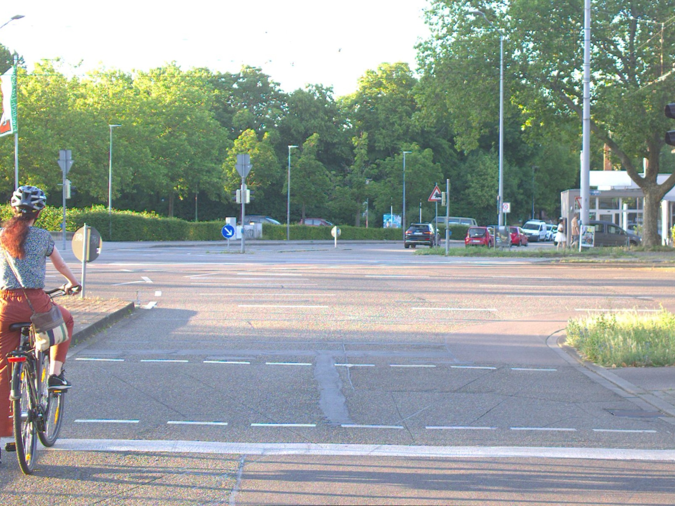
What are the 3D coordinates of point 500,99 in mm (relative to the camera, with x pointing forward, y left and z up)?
(66545, -7516, 7023)

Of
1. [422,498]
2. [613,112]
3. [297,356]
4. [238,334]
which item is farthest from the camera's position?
[613,112]

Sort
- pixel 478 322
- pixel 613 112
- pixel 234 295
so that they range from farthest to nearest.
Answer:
1. pixel 613 112
2. pixel 234 295
3. pixel 478 322

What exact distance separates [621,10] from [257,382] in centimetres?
5210

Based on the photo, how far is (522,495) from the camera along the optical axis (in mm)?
8601

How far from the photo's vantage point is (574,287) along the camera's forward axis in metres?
31.3

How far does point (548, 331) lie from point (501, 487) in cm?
1267

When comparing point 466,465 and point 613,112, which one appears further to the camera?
point 613,112

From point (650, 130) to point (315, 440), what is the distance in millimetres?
54440

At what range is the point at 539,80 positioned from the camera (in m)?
63.8

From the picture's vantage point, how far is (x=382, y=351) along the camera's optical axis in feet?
58.0

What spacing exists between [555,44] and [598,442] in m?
54.6

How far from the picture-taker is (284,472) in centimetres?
933

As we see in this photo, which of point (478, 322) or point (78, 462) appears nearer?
point (78, 462)

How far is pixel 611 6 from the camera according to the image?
6317 cm

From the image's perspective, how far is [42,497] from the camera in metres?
8.28

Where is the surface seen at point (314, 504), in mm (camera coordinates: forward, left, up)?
(8292, 135, -1433)

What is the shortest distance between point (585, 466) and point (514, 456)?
2.10ft

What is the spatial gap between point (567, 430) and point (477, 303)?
590 inches

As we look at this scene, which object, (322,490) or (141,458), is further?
(141,458)

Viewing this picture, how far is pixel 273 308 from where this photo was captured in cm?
2449

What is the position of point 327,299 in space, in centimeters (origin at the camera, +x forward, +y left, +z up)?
(2668, 18, -86)

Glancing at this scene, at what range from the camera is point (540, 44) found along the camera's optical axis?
64.1 m
